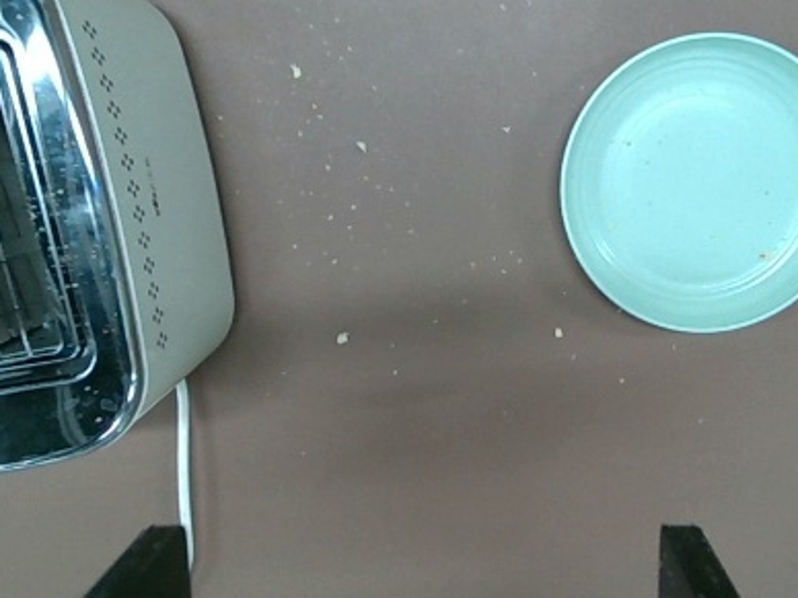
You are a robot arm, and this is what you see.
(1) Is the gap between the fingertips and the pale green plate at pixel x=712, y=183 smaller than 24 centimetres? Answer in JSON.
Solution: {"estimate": false}
